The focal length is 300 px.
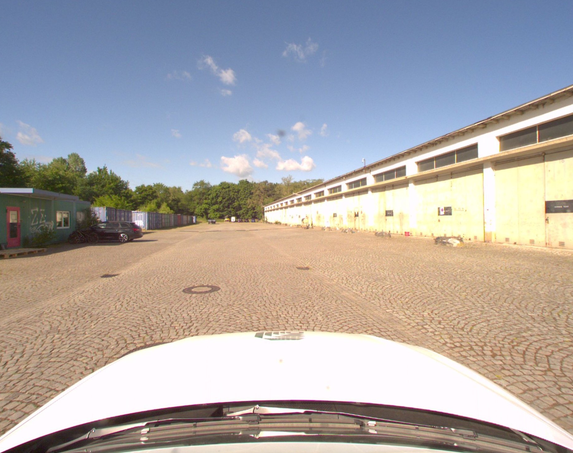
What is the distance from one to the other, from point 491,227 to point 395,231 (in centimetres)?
849

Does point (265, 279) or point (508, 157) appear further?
point (508, 157)

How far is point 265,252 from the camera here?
1379 centimetres

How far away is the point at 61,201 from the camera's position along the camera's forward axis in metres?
19.4

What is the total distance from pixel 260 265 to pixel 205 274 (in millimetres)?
2142

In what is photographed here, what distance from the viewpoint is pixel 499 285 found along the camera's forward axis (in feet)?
21.3

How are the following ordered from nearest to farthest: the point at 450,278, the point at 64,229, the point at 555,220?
the point at 450,278 < the point at 555,220 < the point at 64,229

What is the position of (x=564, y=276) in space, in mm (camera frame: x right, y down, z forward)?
(6165, 1081, 6960)

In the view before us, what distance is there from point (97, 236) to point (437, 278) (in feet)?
62.6

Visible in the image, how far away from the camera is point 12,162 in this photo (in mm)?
40475

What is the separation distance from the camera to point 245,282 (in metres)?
7.12

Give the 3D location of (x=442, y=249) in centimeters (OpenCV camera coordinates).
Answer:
(629, 91, 1242)

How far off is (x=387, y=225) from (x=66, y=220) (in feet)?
80.0

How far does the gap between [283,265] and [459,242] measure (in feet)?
27.2

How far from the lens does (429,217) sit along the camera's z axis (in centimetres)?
1870

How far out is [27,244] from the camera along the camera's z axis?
1558 cm

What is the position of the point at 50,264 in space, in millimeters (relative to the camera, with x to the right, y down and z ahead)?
(-8384, 1338, 10378)

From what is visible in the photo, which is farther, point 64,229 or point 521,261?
point 64,229

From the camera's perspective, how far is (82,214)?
22.4m

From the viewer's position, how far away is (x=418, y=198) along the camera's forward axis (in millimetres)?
19668

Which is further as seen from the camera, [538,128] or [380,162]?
[380,162]

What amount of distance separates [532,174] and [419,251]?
550cm

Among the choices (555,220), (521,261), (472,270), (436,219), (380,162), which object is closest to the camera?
(472,270)
